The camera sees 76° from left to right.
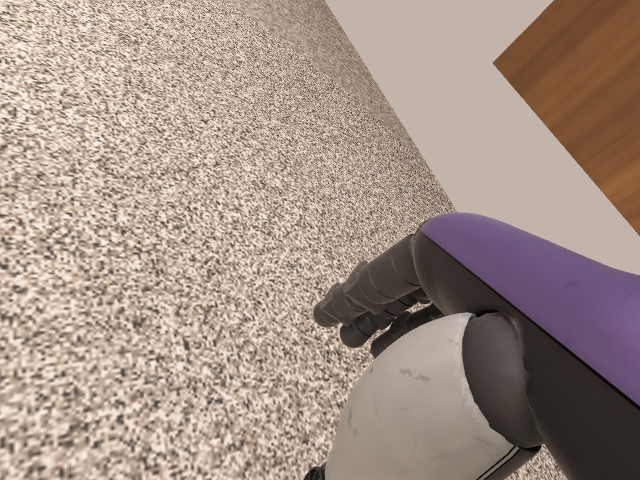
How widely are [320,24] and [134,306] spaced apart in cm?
168.3

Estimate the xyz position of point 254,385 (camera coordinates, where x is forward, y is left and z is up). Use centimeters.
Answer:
(64.2, 10.2, -22.7)

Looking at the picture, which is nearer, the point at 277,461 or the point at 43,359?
the point at 43,359

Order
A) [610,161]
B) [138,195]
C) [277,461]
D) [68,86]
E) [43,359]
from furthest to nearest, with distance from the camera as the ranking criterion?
[610,161] → [68,86] → [138,195] → [277,461] → [43,359]

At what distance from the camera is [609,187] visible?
143.73 inches

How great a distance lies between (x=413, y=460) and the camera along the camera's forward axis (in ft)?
0.397

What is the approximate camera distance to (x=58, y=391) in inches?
19.34

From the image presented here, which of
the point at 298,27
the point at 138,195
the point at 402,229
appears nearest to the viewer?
the point at 138,195

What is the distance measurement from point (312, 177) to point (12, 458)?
2.693 feet

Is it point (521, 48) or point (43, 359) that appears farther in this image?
point (521, 48)

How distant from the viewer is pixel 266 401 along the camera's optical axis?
0.638 m

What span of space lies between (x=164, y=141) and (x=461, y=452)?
853 millimetres

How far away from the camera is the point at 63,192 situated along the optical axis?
647mm

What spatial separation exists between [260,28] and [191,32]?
36.8 centimetres

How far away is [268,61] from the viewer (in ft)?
4.393

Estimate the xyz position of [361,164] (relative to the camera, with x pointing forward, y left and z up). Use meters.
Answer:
(1.292, -0.130, 0.237)

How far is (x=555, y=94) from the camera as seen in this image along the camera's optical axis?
4.020 m

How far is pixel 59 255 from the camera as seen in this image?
586 millimetres

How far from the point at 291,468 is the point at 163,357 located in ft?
0.806

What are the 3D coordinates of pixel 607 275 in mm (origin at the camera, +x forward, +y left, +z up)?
(108, -75, -9)

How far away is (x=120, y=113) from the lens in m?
0.818

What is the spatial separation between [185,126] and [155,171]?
0.578ft
